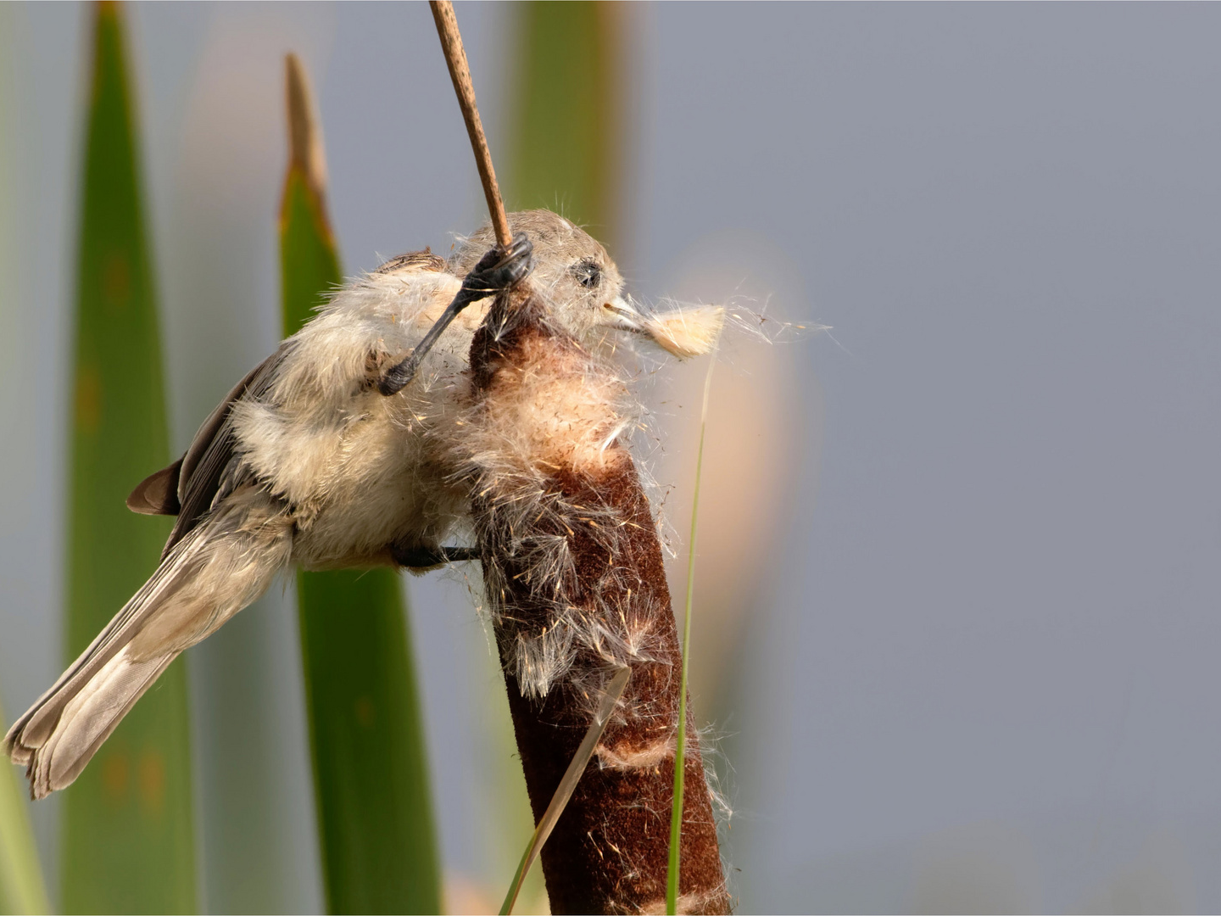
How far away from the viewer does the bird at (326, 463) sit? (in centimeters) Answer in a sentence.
The z-distance from the camera to the bird at (326, 463) is 18.2cm.
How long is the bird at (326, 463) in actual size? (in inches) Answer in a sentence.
Physically, the bird at (326, 463) is about 4.1in in length.
